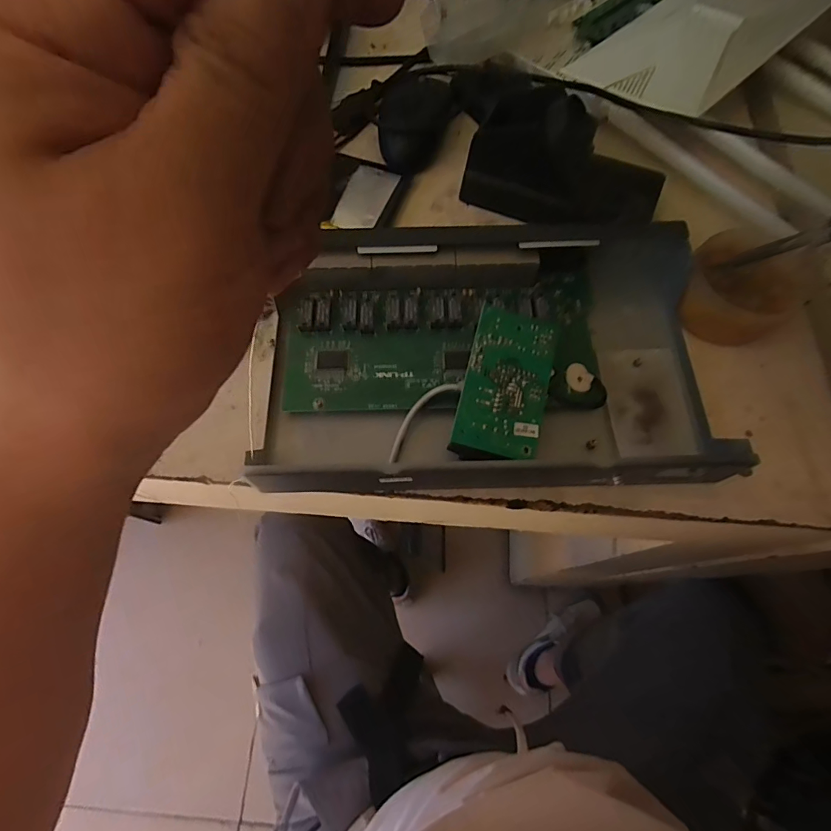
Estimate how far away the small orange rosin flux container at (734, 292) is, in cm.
31.5
